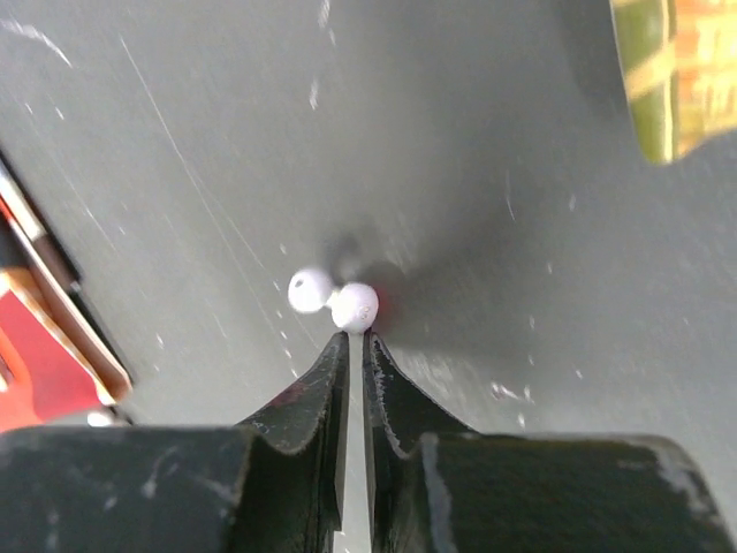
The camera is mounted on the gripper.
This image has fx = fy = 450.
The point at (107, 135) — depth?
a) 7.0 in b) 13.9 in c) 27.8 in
a
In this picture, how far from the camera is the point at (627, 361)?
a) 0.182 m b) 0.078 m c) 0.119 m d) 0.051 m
c
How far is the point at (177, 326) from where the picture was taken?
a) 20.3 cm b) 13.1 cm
a
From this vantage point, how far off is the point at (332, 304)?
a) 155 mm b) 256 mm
a
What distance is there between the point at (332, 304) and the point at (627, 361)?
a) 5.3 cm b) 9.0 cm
b
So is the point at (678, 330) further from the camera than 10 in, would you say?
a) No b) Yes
a
